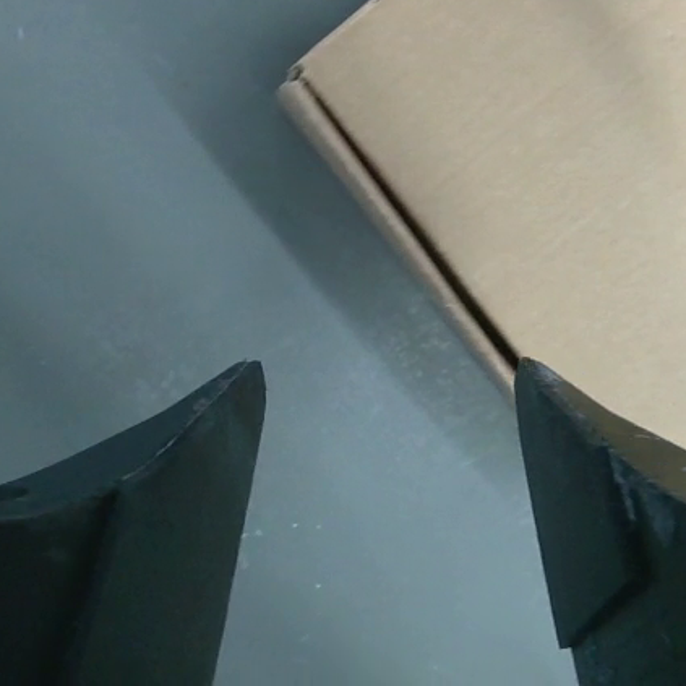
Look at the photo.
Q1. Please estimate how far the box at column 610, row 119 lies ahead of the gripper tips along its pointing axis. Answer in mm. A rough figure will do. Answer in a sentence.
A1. The forward offset of the box at column 610, row 119 from the gripper's fingertips along the tool axis is 59 mm.

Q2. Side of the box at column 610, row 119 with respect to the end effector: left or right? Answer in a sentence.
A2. Relative to my fingers, the box at column 610, row 119 is on my right.

